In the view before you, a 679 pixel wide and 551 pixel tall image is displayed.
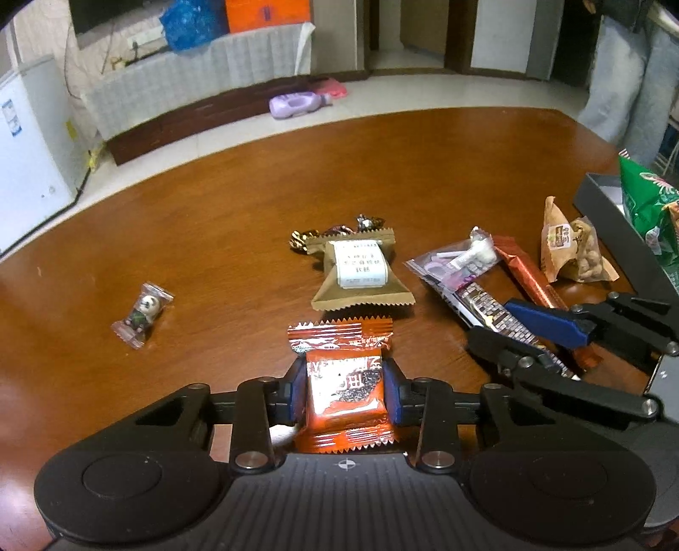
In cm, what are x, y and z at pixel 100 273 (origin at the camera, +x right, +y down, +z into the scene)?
(-25.5, -2.1, 25.5)

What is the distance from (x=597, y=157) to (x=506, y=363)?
50.4 cm

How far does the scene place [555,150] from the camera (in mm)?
383

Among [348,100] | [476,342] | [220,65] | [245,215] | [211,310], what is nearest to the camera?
[476,342]

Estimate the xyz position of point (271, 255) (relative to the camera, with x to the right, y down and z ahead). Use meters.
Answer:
(-0.063, -0.031, 0.256)

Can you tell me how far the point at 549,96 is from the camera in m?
2.213

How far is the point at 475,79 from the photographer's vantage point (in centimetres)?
223.1

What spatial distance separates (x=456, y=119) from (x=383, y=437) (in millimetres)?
469

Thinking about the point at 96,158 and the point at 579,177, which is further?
the point at 96,158

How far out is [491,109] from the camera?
466 millimetres

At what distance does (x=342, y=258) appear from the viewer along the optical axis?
206 mm

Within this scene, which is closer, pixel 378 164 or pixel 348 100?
pixel 378 164

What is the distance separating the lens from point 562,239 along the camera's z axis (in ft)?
0.653

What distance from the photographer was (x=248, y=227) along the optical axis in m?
0.278

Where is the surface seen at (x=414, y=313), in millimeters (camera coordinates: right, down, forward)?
(45, 14, 216)

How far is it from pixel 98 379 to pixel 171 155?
1.640m

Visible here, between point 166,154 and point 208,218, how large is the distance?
1.582 metres

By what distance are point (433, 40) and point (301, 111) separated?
2.206 metres

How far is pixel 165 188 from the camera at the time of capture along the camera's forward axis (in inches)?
13.19

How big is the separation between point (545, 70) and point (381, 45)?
201.7 centimetres

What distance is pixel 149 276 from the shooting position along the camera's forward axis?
0.811ft

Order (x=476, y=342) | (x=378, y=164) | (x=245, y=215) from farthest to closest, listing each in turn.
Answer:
(x=378, y=164) → (x=245, y=215) → (x=476, y=342)
